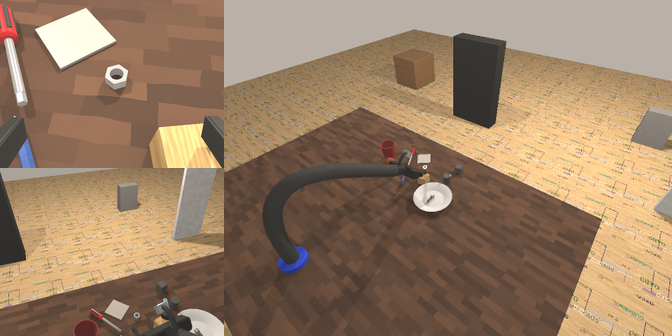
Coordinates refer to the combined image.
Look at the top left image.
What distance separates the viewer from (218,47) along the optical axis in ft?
0.672

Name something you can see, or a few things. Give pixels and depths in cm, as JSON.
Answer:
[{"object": "block", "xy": [186, 161], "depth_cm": 10.8}, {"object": "screwdriver", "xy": [9, 39], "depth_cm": 19.5}, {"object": "nut", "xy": [116, 71], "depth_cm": 18.4}, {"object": "tile", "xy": [74, 37], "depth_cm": 21.1}]

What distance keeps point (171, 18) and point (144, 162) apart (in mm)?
167

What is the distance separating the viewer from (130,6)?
0.242 m

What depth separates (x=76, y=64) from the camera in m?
0.195

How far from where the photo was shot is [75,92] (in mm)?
178

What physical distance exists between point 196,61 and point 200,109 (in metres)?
0.053

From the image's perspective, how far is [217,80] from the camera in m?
0.183

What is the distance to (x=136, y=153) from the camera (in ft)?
0.489

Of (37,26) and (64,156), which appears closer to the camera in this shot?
(64,156)

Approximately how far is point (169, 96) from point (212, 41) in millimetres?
88

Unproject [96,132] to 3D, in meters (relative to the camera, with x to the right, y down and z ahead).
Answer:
(-0.013, 0.039, 0.158)

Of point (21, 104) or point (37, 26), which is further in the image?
point (37, 26)

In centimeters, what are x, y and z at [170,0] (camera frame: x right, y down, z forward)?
(7.5, -10.6, 24.7)

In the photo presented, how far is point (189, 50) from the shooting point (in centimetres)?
20.3

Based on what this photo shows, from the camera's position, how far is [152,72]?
18.9cm

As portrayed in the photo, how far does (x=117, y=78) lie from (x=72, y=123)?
5.8 centimetres
